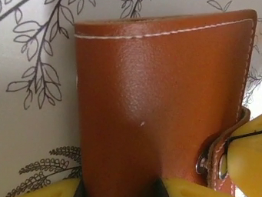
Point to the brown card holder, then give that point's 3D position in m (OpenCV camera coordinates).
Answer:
(159, 96), at (0.008, -0.001, 0.083)

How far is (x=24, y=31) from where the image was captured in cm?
7.0

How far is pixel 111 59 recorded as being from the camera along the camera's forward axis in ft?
0.23

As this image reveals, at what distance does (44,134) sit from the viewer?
8.1 cm

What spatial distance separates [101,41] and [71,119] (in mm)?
28

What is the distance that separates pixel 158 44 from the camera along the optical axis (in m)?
0.08

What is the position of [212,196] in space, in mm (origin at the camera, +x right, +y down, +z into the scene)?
(20, 24, 77)

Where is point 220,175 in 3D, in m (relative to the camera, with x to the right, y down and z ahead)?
(0.033, 0.028, 0.115)

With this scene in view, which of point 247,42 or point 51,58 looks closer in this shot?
point 51,58

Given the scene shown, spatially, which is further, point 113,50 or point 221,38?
point 221,38

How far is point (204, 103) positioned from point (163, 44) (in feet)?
0.10

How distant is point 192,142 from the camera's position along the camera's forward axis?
0.333ft

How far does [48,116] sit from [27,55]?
18mm

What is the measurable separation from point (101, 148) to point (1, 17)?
40mm

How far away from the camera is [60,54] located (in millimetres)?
78

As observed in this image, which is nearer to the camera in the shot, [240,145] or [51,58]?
[51,58]

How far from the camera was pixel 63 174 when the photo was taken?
0.09 m

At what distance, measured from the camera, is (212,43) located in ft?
0.30
